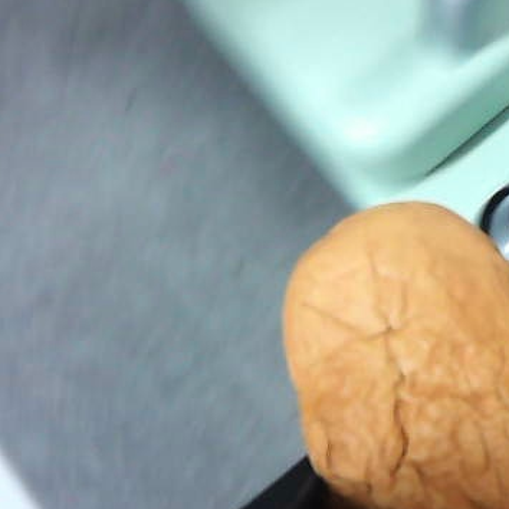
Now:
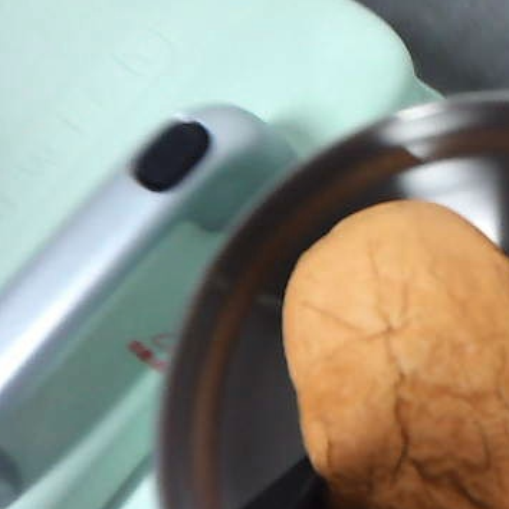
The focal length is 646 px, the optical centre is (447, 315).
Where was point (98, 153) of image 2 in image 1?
out of view
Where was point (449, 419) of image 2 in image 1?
moved
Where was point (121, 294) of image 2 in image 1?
out of view
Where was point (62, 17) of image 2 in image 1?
out of view
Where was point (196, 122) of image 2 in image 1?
out of view
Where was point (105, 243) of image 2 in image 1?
out of view
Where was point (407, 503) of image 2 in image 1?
moved
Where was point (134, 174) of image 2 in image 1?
out of view
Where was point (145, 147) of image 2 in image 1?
out of view
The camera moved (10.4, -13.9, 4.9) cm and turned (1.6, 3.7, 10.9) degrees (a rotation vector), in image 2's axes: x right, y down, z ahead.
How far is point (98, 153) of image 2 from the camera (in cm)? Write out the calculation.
In image 1: out of view, so can't triangulate
Estimated depth: about 22.0 cm
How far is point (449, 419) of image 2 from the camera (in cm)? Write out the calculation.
In image 1: it moved, so can't triangulate
Estimated depth: about 10.4 cm
